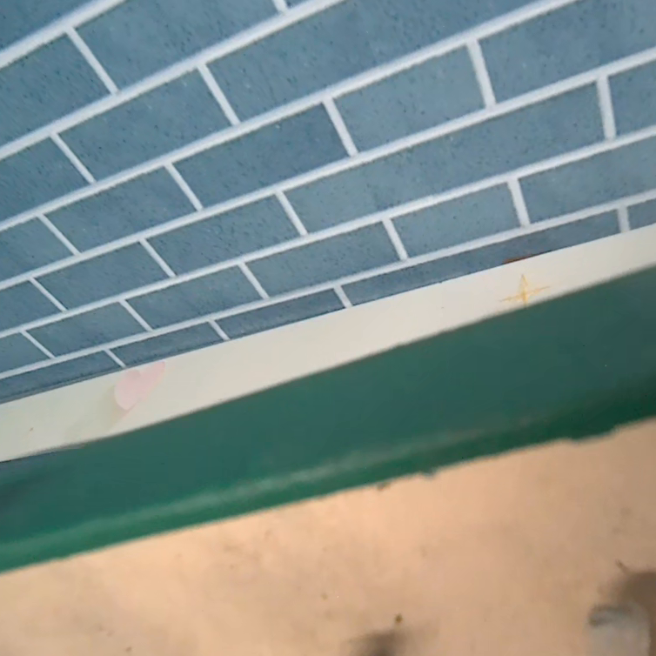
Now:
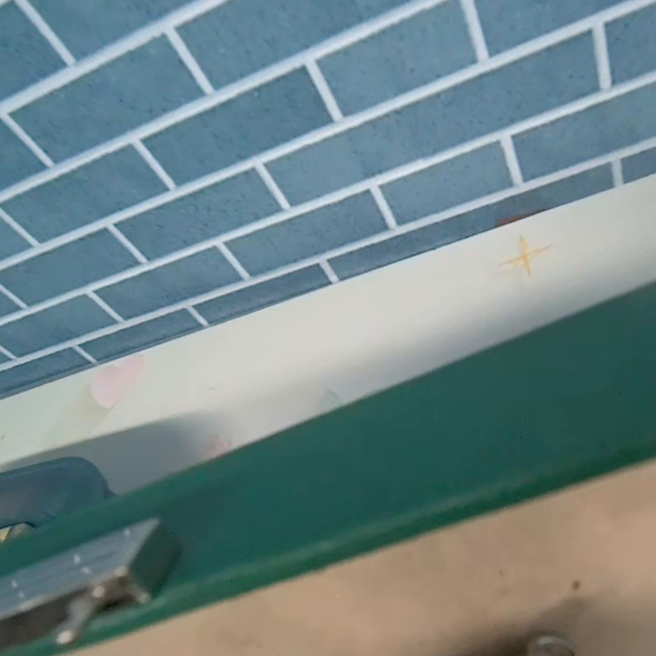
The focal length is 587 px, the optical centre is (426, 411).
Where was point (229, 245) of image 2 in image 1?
[250, 266]
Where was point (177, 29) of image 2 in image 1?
[207, 65]
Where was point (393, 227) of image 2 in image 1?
[404, 258]
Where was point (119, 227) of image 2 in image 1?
[151, 242]
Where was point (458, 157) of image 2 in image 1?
[467, 195]
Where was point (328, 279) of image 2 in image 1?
[341, 304]
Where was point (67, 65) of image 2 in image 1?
[110, 93]
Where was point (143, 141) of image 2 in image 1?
[174, 164]
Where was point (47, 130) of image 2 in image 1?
[90, 150]
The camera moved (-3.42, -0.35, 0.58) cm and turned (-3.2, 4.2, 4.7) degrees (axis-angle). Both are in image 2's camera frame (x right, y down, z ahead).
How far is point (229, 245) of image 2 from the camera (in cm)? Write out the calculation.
In image 1: (250, 266)
Lens distortion: small, but non-square pixels can throw off triangulation
Depth by eye ≈ 43.4 cm
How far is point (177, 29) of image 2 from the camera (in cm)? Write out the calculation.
In image 1: (207, 65)
Lens distortion: small, but non-square pixels can throw off triangulation
Depth by eye ≈ 31.8 cm
